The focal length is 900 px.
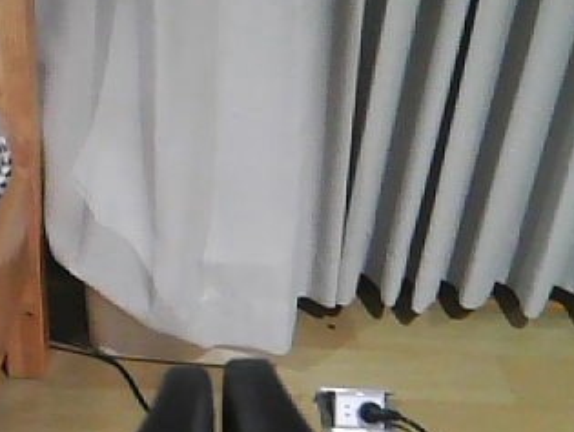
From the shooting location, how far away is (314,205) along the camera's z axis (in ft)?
5.162

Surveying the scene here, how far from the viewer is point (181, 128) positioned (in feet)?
4.293

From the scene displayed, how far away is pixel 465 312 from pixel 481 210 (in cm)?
24.9

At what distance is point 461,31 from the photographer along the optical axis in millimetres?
1445

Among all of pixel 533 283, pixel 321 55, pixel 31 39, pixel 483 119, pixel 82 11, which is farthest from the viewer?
pixel 533 283

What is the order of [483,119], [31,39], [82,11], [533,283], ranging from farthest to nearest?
[533,283] > [483,119] > [82,11] > [31,39]

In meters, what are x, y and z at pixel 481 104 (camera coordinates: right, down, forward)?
(0.316, -0.181, 1.500)

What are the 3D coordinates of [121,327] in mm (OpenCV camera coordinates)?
(-276, 186, 1493)

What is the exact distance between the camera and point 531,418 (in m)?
1.540

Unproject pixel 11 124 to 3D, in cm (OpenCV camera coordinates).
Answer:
(-38.2, -12.7, 123.0)

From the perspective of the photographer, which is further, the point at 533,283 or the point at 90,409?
the point at 533,283

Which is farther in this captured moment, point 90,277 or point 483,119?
point 483,119

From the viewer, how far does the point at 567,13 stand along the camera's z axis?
1446 mm

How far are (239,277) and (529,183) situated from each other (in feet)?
1.832

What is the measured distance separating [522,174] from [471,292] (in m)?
0.251

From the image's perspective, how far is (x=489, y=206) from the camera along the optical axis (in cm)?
161.2

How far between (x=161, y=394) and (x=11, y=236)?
112.0cm

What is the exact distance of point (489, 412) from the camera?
153.8cm

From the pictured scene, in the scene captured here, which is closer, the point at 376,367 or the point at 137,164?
the point at 137,164

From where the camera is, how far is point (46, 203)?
134.2 centimetres

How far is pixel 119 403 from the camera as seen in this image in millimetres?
1454

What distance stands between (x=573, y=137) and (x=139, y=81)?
0.739 metres

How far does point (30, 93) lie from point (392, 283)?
2.504 ft
